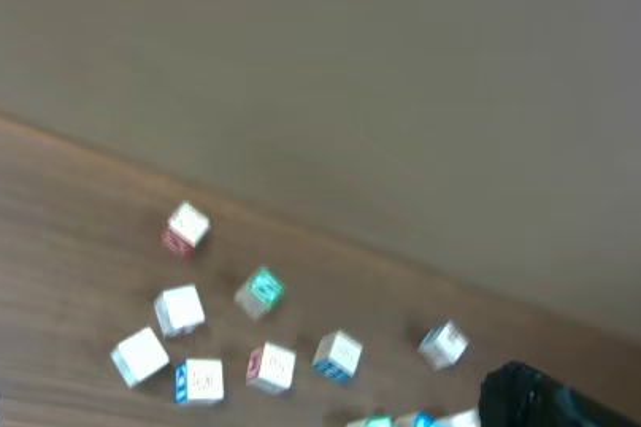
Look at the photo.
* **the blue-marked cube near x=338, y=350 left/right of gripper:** Right.
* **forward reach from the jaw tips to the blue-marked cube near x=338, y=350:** 29.7 centimetres.
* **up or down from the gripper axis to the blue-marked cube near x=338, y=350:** Down.
